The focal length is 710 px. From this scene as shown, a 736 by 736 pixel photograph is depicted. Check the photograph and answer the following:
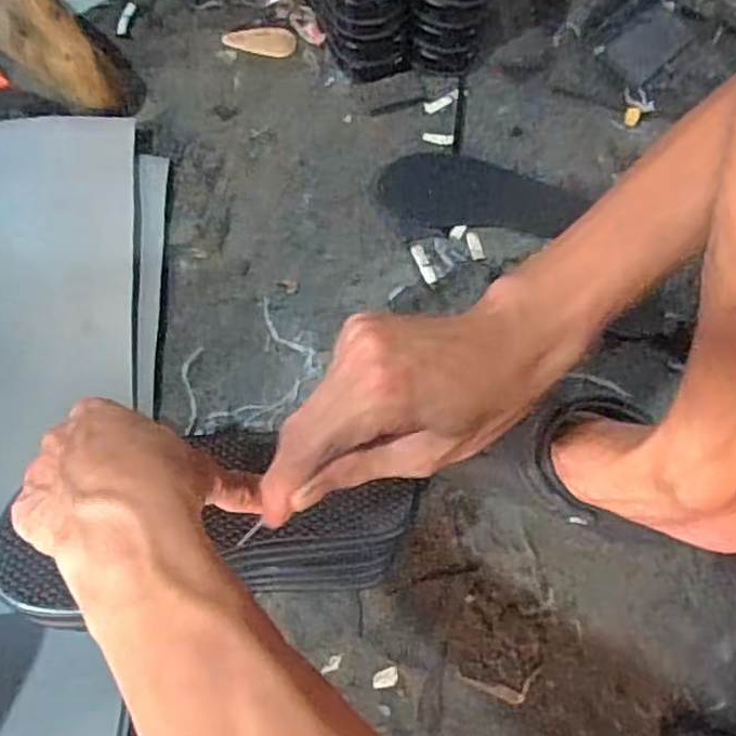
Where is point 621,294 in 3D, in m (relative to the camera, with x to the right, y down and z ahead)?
(0.125, -0.036, 0.360)

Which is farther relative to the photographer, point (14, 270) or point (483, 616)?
point (14, 270)

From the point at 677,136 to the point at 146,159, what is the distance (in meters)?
0.454

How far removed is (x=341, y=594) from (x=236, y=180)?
0.389 meters

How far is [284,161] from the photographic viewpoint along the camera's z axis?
0.677 m

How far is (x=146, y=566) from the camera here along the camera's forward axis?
0.240 meters

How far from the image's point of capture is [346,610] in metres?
0.491

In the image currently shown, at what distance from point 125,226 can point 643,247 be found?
0.428 m

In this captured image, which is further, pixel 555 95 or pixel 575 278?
pixel 555 95

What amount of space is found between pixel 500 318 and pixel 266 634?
200 mm

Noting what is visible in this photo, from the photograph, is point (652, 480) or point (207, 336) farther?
point (207, 336)

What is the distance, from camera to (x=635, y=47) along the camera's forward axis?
0.735 meters

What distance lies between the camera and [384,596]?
500mm

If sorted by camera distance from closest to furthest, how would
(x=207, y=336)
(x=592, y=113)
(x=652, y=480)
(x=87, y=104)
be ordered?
(x=652, y=480), (x=207, y=336), (x=87, y=104), (x=592, y=113)

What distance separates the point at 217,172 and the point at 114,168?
0.304 feet

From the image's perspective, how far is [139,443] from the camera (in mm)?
299

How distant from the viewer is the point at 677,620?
527mm

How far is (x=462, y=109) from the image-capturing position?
2.360ft

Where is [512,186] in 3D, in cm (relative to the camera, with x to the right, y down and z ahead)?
(13.5, -17.0, 68.5)

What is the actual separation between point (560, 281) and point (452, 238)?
29.1cm

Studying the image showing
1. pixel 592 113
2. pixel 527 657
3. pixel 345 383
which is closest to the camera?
pixel 345 383

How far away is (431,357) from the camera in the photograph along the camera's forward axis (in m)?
0.321

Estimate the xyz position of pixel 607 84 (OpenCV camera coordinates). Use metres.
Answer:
(0.236, -0.280, 0.732)
